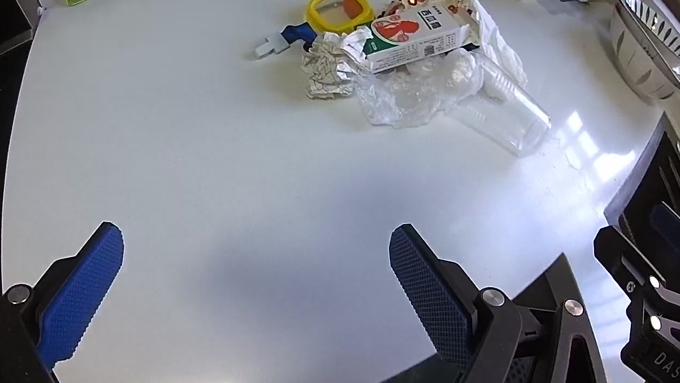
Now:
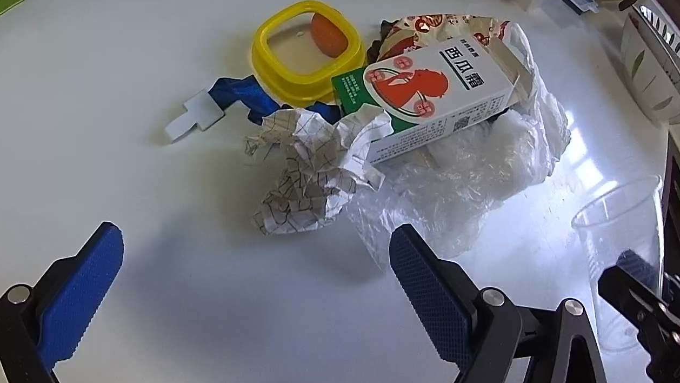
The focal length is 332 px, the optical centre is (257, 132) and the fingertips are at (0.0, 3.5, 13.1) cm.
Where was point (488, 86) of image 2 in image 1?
[444, 27]
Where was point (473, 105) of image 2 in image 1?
[433, 37]
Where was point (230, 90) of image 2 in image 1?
[294, 31]
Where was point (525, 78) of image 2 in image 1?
[474, 26]
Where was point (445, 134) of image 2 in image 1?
[420, 57]
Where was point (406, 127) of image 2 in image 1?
[391, 46]
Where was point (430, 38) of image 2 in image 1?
[415, 6]
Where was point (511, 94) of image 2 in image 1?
[464, 36]
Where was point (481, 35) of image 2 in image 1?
[453, 6]
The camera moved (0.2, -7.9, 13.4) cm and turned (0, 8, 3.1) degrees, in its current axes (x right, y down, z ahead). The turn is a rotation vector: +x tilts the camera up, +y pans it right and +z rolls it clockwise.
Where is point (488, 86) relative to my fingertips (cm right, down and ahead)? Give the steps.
Match in image 1: (444, 27)
Lens distortion: large, but it has little effect on this depth
Corrected for the turn = (444, 27) rotated by (0, -8, -3.1) degrees = (382, 26)
Parallax in x = 382 - 488 = -106 px
Pixels from centre = 382 - 257 = 125 px
Depth = (focal length × move right - pixels from centre × move ahead) / parallax = (332 × 0.2 - 125 × 13.4) / (-106) = (66.4 - 1675) / (-106) = -1608.6 / (-106) = 15.2 cm
Right of the camera ≈ 13.0 cm
Down from the camera ≈ -2.6 cm
From the fingertips = (right, down, depth) - fingertips = (13.0, -2.6, 15.2) - (0.0, 3.5, 13.1) = (13.0, -6.1, 2.1) cm
If I closed now, would that point be between the fingertips? no
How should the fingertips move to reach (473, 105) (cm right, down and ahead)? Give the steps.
Match in image 1: (433, 37)
Lens distortion: large, but it has little effect on this depth
Corrected for the turn = (433, 37) rotated by (0, -8, -3.1) degrees = (372, 35)
Parallax in x = 372 - 473 = -101 px
Pixels from centre = 372 - 257 = 115 px
Depth = (focal length × move right - pixels from centre × move ahead) / parallax = (332 × 0.2 - 115 × 13.4) / (-101) = (66.4 - 1541) / (-101) = -1474.6 / (-101) = 14.6 cm
Right of the camera ≈ 11.2 cm
Down from the camera ≈ -1.4 cm
From the fingertips = (right, down, depth) - fingertips = (11.2, -1.4, 14.6) - (0.0, 3.5, 13.1) = (11.2, -4.9, 1.5) cm
If I closed now, would that point be between the fingertips? no
